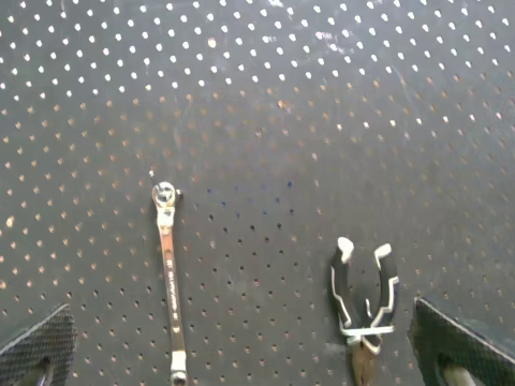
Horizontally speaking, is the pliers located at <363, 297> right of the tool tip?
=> Yes
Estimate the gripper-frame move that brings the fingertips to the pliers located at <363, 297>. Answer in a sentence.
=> It's 0.111 meters to the right, 0.164 meters down and 0.190 meters forward.
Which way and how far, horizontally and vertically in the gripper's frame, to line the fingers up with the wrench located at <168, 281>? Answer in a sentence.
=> The in-plane displacement from the gripper axis to the wrench located at <168, 281> amounts to 0.075 meters to the left and 0.148 meters down.
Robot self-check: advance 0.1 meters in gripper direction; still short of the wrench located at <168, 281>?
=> Yes
